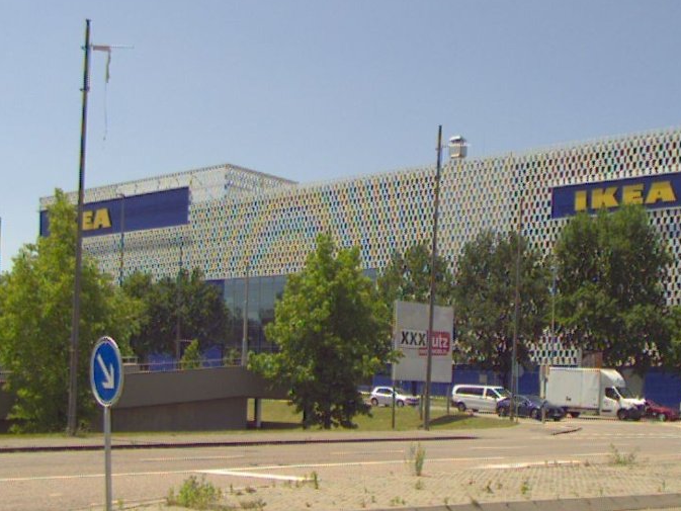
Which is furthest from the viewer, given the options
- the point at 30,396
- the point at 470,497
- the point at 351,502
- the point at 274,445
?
the point at 30,396

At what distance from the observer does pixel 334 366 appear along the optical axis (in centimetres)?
4127

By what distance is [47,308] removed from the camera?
31474mm

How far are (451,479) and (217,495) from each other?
4.14 meters

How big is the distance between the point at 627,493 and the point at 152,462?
26.5 ft

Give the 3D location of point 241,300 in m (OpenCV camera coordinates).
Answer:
(-7.31, 3.18, 72.95)

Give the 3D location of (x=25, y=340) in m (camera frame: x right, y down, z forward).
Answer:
(-10.01, 2.55, 31.04)

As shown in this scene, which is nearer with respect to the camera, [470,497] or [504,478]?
[470,497]

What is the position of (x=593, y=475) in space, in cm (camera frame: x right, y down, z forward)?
(370, 309, 1456)

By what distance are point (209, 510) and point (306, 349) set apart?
1270 inches

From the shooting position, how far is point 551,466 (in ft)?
51.5

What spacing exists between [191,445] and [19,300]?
36.7 ft

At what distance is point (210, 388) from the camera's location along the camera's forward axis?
136 feet

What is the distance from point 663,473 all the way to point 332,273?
2692cm

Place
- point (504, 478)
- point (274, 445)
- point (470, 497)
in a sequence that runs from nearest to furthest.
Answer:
1. point (470, 497)
2. point (504, 478)
3. point (274, 445)

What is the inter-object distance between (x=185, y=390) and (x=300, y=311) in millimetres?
5625

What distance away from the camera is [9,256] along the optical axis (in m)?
32.7

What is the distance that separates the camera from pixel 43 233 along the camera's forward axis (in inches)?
1279

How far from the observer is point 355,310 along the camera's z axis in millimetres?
42809

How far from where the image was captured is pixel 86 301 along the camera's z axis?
32120 millimetres

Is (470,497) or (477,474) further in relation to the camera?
(477,474)

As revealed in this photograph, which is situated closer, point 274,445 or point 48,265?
point 274,445

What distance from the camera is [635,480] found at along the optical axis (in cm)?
1409
